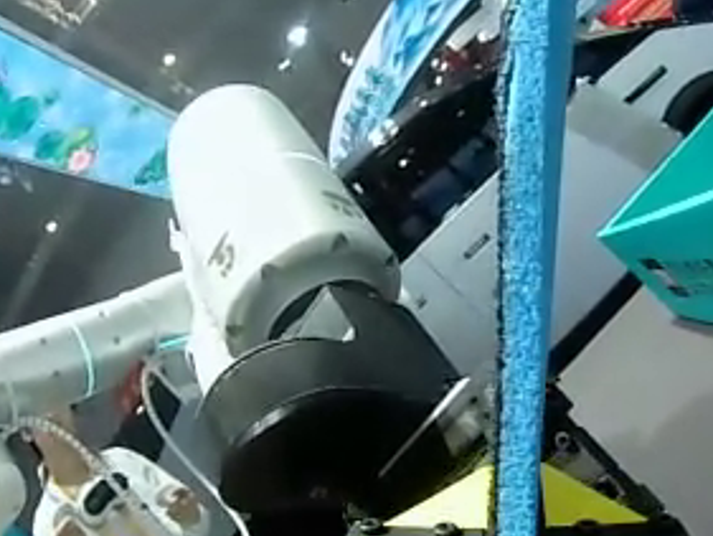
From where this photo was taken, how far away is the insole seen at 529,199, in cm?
The insole seen at 529,199 sits about 7 centimetres away.
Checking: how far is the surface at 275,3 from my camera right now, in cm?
Around 618 centimetres.
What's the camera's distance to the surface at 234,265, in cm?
Roughly 25 centimetres from the viewpoint.
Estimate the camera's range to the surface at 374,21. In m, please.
7.17 metres from the camera.
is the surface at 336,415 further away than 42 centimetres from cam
no
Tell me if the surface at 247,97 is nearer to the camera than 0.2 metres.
no
